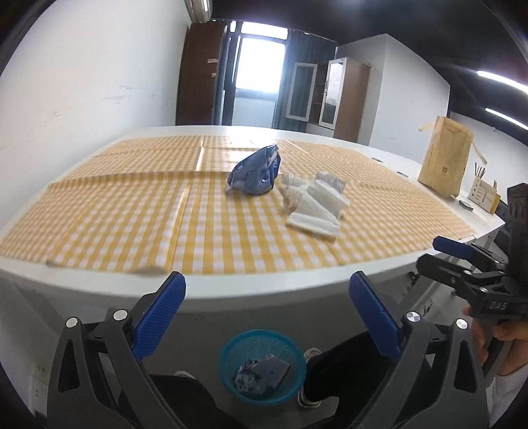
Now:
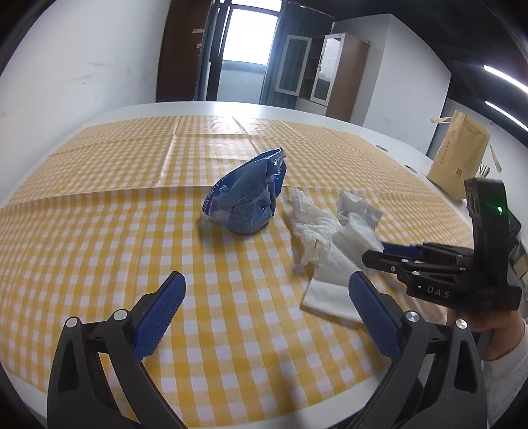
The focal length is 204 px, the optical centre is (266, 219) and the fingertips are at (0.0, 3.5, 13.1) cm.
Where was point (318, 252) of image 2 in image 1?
[297, 197]
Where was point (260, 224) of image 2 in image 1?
[263, 190]
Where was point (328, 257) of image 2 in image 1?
[303, 198]
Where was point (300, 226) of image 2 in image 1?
[288, 189]
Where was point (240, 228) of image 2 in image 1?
[250, 189]
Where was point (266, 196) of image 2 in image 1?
[266, 170]
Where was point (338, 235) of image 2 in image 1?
[310, 188]
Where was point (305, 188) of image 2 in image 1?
[297, 176]
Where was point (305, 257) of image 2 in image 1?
[290, 203]
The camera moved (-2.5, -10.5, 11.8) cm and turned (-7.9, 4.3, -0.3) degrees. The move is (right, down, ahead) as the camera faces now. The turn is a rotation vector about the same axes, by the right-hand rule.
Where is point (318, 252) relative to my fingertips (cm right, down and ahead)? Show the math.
In image 1: (297, 197)
Lens distortion: small
Without the rotation = (297, 197) rotated by (7.9, -4.3, 0.3) degrees = (282, 168)
Parallax in y = 168 − 252 = -84 px
Pixels from centre = 168 − 219 = -51 px
Depth = (focal length × move down − pixels from centre × move ahead) / parallax = (204 × (-10.5) − (-51) × 11.8) / (-84) = (-2142 − (-601.8)) / (-84) = -1540.2 / (-84) = 18.3 cm
Right of the camera ≈ 4.8 cm
Down from the camera ≈ 3.1 cm
From the fingertips = (right, down, depth) − fingertips = (4.8, 3.1, 18.3) − (0.0, 3.5, 13.1) = (4.8, -0.4, 5.2) cm
Would closing now pinch that exact spot? no
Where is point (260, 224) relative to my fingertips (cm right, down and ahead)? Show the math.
In image 1: (263, 190)
Lens distortion: small
Without the rotation = (263, 190) rotated by (7.9, -4.3, 0.3) degrees = (248, 160)
Parallax in y = 160 − 224 = -64 px
Pixels from centre = 160 − 219 = -59 px
Depth = (focal length × move down − pixels from centre × move ahead) / parallax = (204 × (-10.5) − (-59) × 11.8) / (-64) = (-2142 − (-696.2)) / (-64) = -1445.8 / (-64) = 22.6 cm
Right of the camera = (x − centre x) × depth / focal length = (260 − 266) × 22.6 / 204 = -0.7 cm
Down from the camera = (y − centre y) × depth / focal length = (224 − 219) × 22.6 / 204 = 0.6 cm
From the fingertips = (right, down, depth) − fingertips = (-0.7, 0.6, 22.6) − (0.0, 3.5, 13.1) = (-0.7, -2.9, 9.5) cm
Would closing now pinch that exact spot? no
